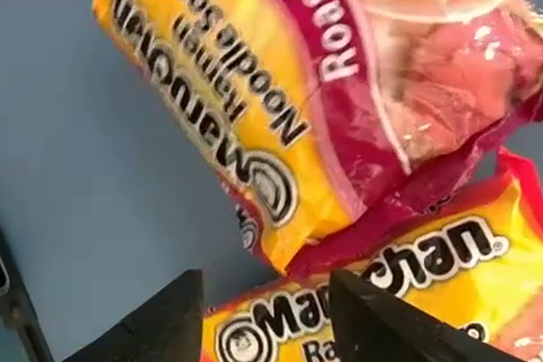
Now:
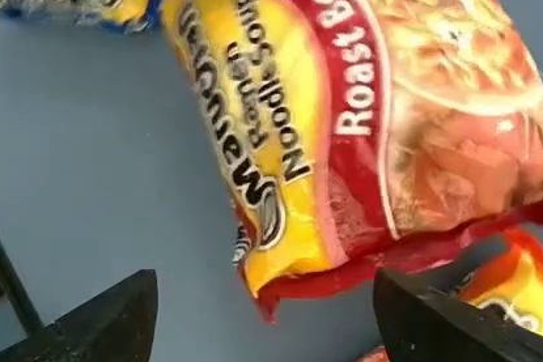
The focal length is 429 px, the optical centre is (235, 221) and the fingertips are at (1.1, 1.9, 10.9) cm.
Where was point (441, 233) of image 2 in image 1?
[451, 154]
